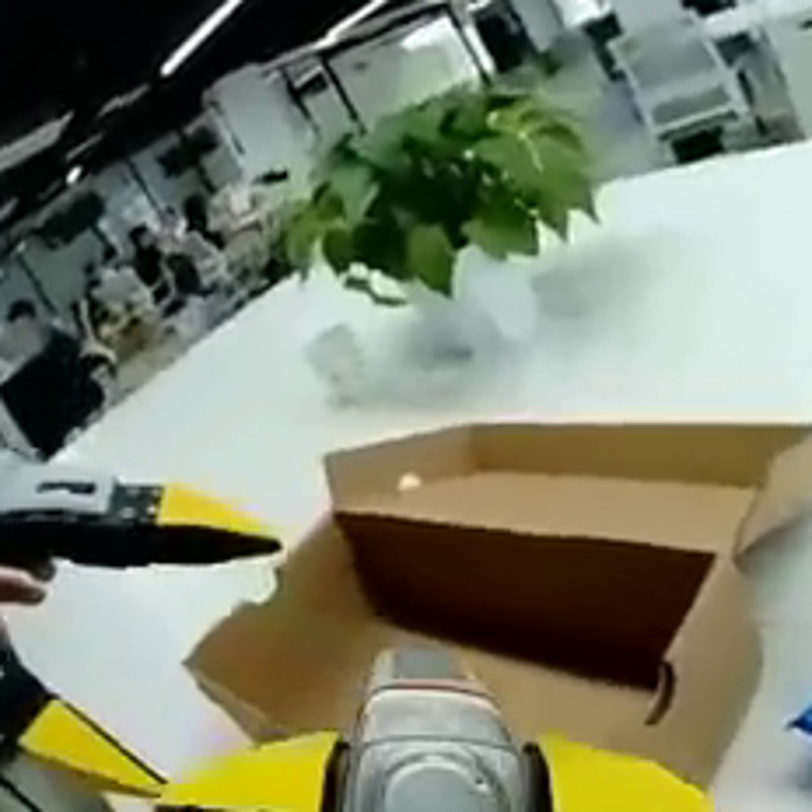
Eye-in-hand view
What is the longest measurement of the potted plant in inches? The longest measurement of the potted plant is around 13.8 inches.
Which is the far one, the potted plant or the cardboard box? Of the potted plant and the cardboard box, the camera is farther from the potted plant.
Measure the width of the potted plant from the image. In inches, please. The width across the potted plant works out to 8.1 inches.
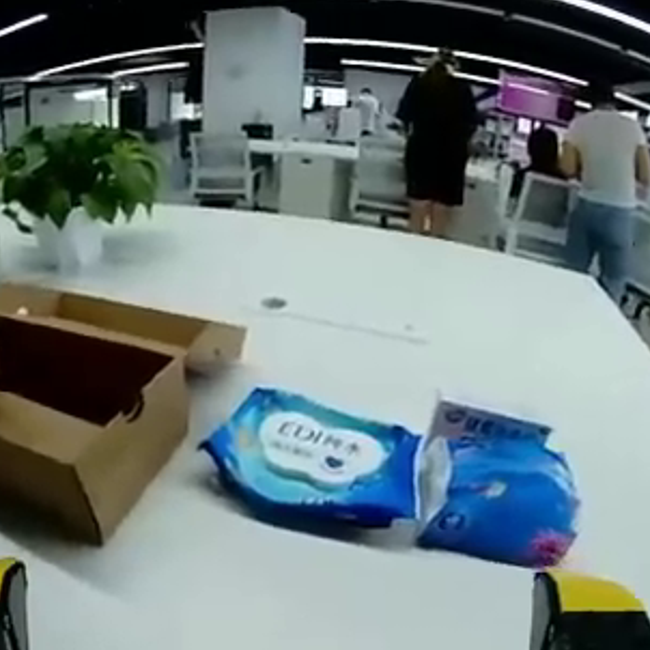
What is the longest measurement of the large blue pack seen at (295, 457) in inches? The longest measurement of the large blue pack seen at (295, 457) is around 6.8 inches.
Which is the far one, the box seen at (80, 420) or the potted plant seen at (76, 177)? Of the box seen at (80, 420) and the potted plant seen at (76, 177), the camera is farther from the potted plant.
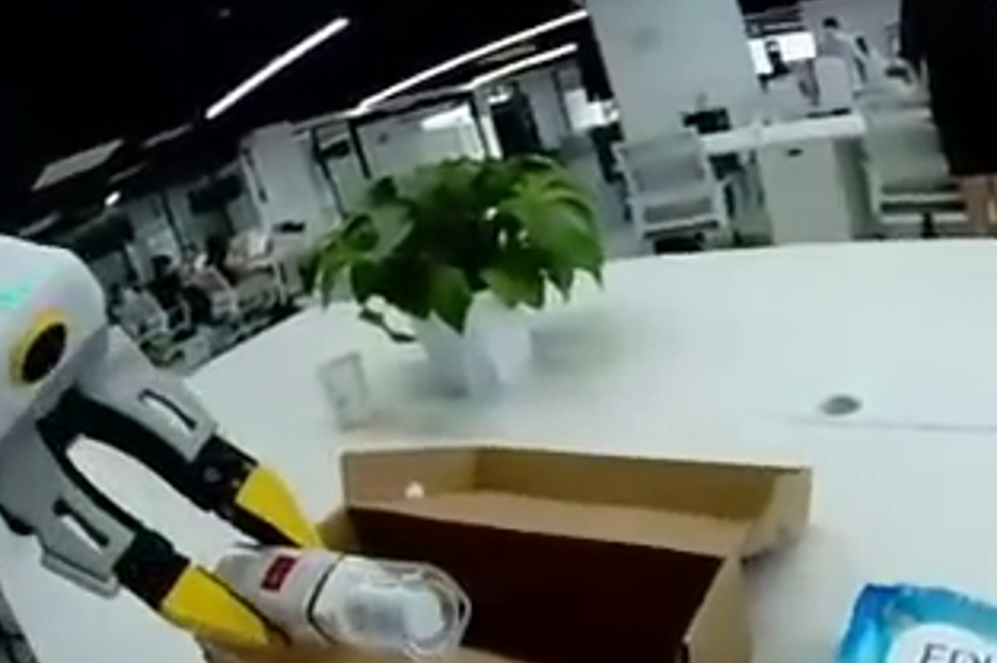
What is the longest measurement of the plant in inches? The longest measurement of the plant is around 13.9 inches.
